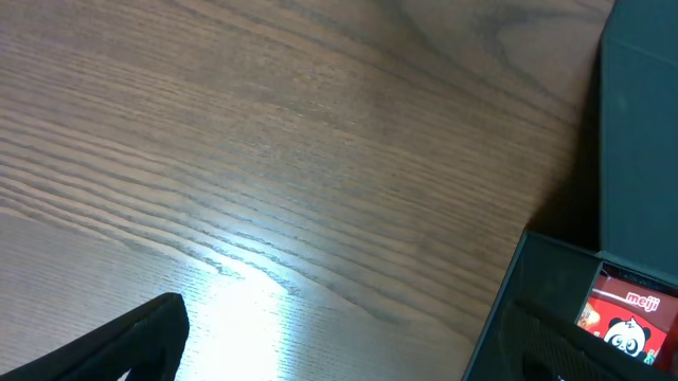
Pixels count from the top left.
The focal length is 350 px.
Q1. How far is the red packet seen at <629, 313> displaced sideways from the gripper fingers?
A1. 18 cm to the right.

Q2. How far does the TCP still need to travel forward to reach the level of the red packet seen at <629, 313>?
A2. 9 cm.

